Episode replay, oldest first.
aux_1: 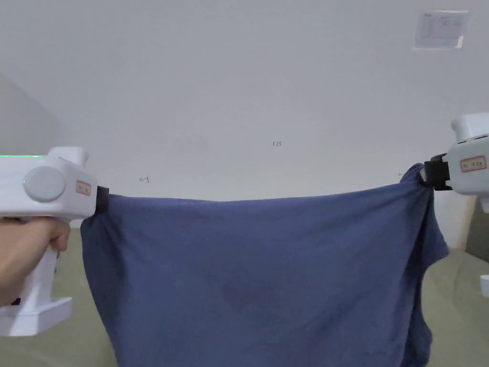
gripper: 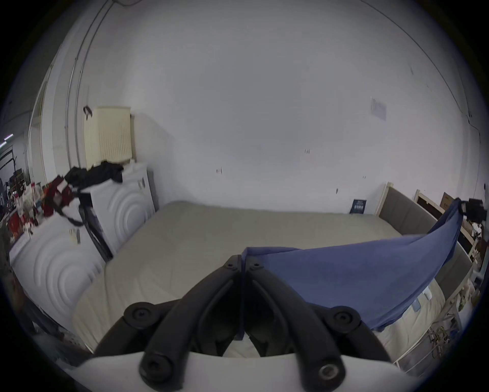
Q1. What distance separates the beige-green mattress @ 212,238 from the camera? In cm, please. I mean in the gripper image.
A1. approx. 76.0 centimeters

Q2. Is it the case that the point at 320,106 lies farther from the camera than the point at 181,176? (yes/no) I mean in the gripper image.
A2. no

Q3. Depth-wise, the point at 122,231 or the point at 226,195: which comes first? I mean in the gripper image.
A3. the point at 122,231

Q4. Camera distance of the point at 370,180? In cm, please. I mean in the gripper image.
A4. approx. 98.2 centimeters

